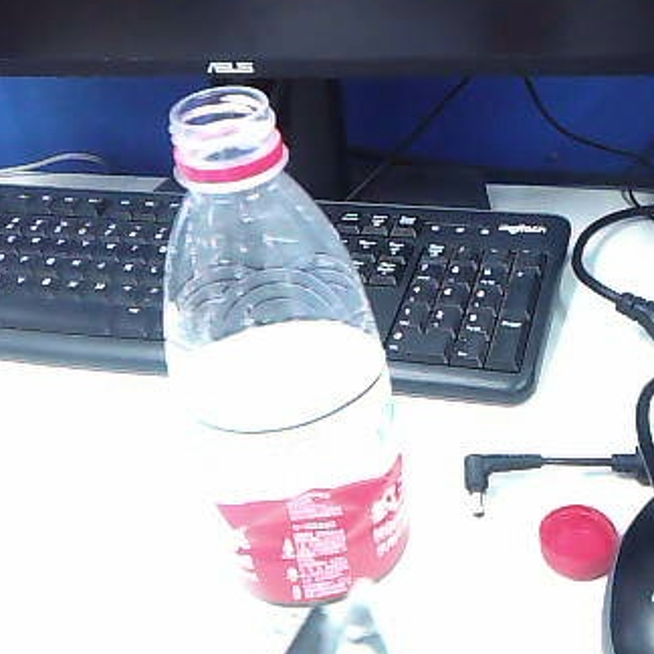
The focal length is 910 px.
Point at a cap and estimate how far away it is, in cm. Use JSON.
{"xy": [578, 541], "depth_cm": 39.3}
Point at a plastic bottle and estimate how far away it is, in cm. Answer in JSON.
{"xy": [287, 386], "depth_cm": 29.1}
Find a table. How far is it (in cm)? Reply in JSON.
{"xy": [31, 467], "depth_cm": 47.7}
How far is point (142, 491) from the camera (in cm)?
45.4
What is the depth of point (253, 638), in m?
0.378
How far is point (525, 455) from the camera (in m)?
0.436
